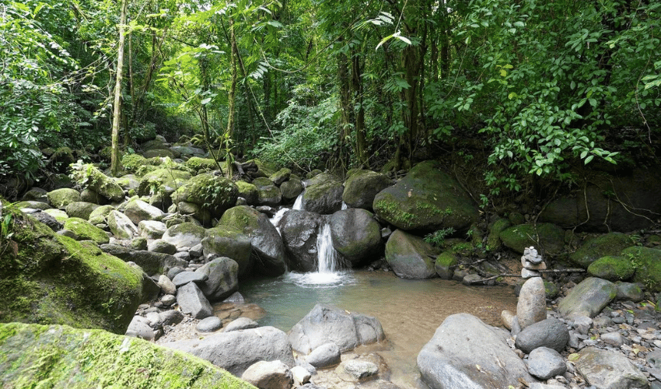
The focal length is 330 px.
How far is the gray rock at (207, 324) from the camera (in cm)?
482.0
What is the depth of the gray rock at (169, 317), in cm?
482.8
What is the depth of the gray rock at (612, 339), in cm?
389.5
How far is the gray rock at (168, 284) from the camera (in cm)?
538.3
